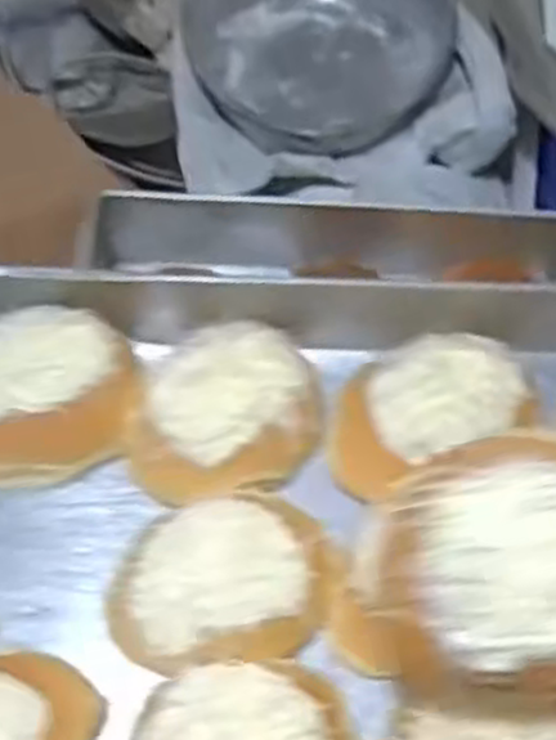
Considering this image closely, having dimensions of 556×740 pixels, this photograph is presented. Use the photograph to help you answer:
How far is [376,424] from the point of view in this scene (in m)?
0.537

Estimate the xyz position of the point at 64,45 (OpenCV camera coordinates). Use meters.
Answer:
(-0.300, -0.450, 1.411)

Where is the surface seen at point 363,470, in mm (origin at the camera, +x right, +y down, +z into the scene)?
(48, 57, 537)

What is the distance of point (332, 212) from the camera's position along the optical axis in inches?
27.20

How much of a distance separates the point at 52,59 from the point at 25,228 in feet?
1.501

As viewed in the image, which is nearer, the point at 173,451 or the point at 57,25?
the point at 173,451

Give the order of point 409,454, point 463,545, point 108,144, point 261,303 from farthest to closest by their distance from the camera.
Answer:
point 108,144 > point 261,303 > point 409,454 > point 463,545

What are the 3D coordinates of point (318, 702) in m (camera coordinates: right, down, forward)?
(0.020, 0.167, 0.466)

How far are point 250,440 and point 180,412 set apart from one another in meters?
0.041

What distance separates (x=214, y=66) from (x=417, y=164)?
0.292 meters

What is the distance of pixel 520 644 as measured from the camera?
0.332 metres

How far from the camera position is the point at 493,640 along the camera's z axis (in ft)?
1.099

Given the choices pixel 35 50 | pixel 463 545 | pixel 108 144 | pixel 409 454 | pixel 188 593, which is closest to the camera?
pixel 463 545

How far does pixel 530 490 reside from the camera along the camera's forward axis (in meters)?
0.342

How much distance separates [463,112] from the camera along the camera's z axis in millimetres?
1182

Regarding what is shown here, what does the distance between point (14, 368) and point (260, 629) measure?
7.85 inches

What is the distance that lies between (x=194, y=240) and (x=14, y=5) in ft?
3.020

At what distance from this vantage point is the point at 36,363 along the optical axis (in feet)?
1.762

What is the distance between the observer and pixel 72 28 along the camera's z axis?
4.659 ft

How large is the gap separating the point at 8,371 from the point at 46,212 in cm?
55.9

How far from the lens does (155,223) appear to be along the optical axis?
67.2cm

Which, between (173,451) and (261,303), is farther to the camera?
(261,303)

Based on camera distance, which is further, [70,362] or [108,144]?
[108,144]
